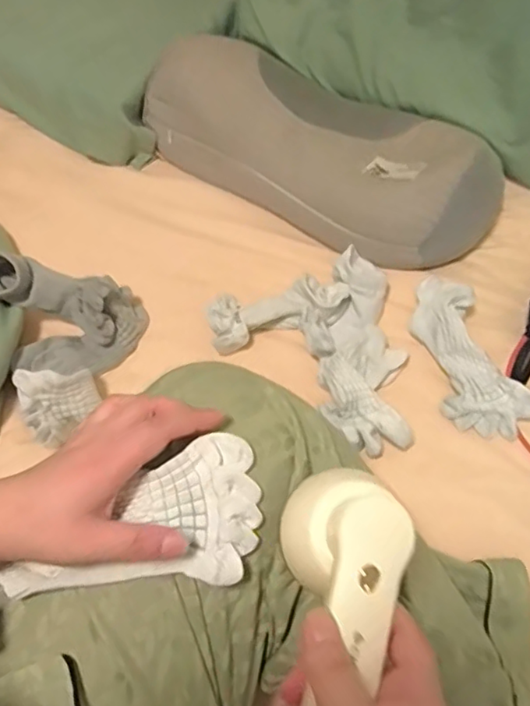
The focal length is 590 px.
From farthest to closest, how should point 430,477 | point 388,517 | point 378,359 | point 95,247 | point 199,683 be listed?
point 95,247, point 378,359, point 430,477, point 199,683, point 388,517

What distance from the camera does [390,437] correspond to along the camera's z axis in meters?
0.553

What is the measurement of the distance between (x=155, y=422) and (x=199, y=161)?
0.545 m

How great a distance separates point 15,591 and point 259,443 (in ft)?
0.592

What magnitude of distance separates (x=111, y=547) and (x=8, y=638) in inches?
3.82

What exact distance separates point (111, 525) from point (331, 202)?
487mm

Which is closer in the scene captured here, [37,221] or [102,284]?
[102,284]

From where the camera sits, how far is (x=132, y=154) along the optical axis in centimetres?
83.7

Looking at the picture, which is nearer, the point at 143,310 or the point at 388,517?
the point at 388,517

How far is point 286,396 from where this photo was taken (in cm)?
44.9

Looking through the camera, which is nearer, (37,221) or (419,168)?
(419,168)

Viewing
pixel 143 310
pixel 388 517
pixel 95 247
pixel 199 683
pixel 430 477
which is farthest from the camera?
pixel 95 247

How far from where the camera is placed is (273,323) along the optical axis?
67.3 centimetres

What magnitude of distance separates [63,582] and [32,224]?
604 mm

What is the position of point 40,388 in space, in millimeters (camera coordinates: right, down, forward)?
(-218, 34, 564)

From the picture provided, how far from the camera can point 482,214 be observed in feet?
2.309

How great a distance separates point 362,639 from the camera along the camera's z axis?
0.297 m

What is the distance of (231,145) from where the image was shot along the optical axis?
2.564 feet

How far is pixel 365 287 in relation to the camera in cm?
64.7

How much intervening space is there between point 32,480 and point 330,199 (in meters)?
0.489

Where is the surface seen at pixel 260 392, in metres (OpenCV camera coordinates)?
(-0.003, 0.030, 0.443)

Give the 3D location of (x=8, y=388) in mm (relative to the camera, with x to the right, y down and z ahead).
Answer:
(-273, 38, 621)

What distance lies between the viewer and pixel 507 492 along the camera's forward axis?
21.56 inches
